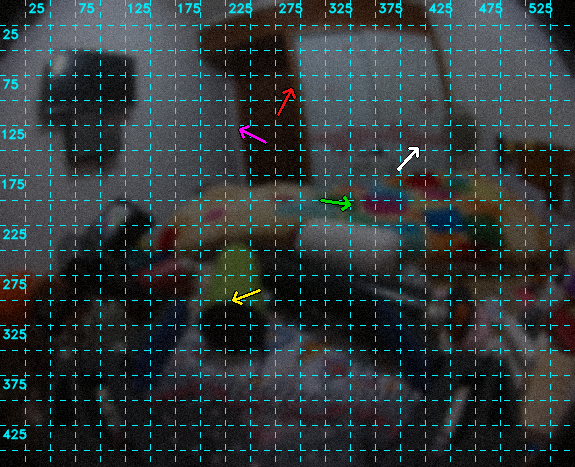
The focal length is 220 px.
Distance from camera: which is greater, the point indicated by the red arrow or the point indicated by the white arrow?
point indicated by the red arrow
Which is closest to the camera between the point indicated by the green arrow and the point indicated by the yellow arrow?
point indicated by the yellow arrow
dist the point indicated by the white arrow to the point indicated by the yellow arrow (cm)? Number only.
222.3
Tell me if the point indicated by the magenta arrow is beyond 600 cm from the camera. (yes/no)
No
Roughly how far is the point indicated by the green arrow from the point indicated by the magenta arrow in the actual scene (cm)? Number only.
251.3
